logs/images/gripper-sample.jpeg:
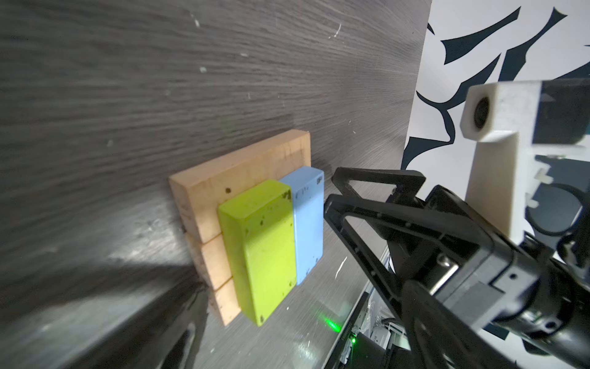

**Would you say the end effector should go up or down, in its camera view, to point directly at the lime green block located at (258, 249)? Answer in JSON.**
{"result": "up"}

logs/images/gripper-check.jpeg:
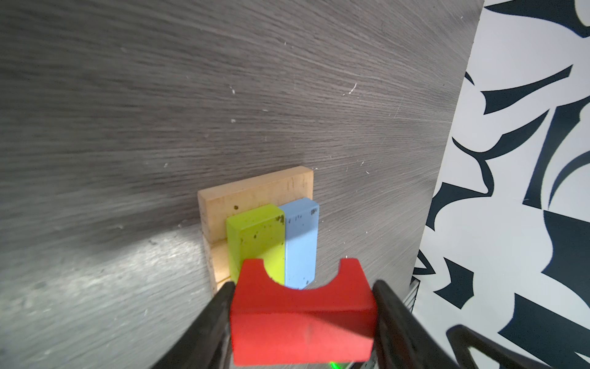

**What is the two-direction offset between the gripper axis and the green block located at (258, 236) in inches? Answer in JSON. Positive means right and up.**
{"right_in": -0.9, "up_in": 0.5}

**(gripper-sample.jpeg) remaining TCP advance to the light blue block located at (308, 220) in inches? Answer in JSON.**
{"result_in": 1.2}

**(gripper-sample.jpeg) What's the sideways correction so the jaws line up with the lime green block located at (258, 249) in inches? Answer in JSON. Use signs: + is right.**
{"right_in": -0.7}

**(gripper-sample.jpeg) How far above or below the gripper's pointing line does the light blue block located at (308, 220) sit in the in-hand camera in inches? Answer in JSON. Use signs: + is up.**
{"up_in": 0.6}

